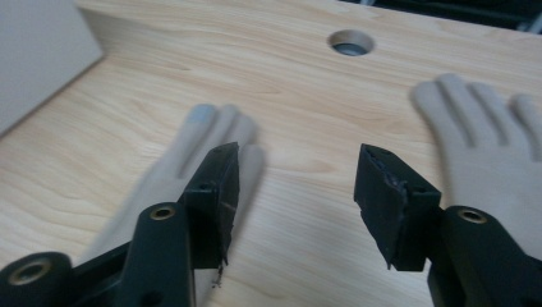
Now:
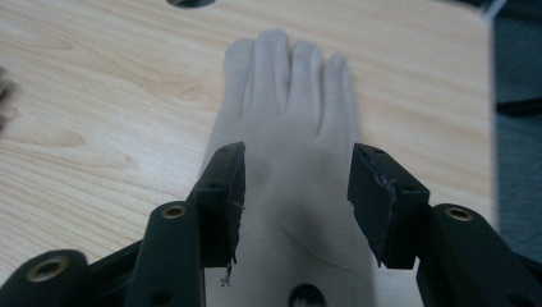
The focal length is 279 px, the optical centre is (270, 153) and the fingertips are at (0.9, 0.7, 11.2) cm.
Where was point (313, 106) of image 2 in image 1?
[522, 138]
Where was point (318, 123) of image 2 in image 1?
[532, 152]
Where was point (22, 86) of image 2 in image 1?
[260, 124]
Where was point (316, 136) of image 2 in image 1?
[535, 161]
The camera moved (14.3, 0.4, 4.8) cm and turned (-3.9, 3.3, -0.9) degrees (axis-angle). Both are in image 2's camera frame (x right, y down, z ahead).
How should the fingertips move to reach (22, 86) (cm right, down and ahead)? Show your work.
Same point in image 1: (260, 124)
Lens distortion: small
Without the rotation = (260, 124) rotated by (3.9, -3.3, 0.9) degrees = (244, 104)
Parallax in x = 244 − 22 = 222 px
Pixels from centre = 244 − 270 = -26 px
Depth = (focal length × move right − pixels from centre × move ahead) ÷ parallax = (279 × 14.3 − (-26) × 4.8) ÷ 222 = (3989.7 − (-124.8)) ÷ 222 = 4114.5 ÷ 222 = 18.5 cm
Right of the camera ≈ -16.6 cm
Down from the camera ≈ -4.5 cm
Offset = (right, down, depth) − fingertips = (-16.6, -4.5, 18.5) − (0.9, 0.7, 11.2) = (-17.5, -5.2, 7.3) cm
Would closing now pinch that exact spot? no
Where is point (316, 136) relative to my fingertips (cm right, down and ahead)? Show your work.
Same point in image 1: (535, 161)
Lens distortion: small
Without the rotation = (535, 161) rotated by (3.9, -3.3, 0.9) degrees = (506, 146)
Parallax in x = 506 − 316 = 190 px
Pixels from centre = 506 − 270 = 236 px
Depth = (focal length × move right − pixels from centre × move ahead) ÷ parallax = (279 × 14.3 − 236 × 4.8) ÷ 190 = (3989.7 − 1132.8) ÷ 190 = 2856.9 ÷ 190 = 15.0 cm
Right of the camera = (x − centre x) × depth ÷ focal length = (316 − 270) × 15.0 ÷ 279 = 2.5 cm
Down from the camera = (y − centre y) × depth ÷ focal length = (136 − 153) × 15.0 ÷ 279 = -0.9 cm
Offset = (right, down, depth) − fingertips = (2.5, -0.9, 15.0) − (0.9, 0.7, 11.2) = (1.6, -1.6, 3.8) cm
Would closing now pinch that exact spot? no
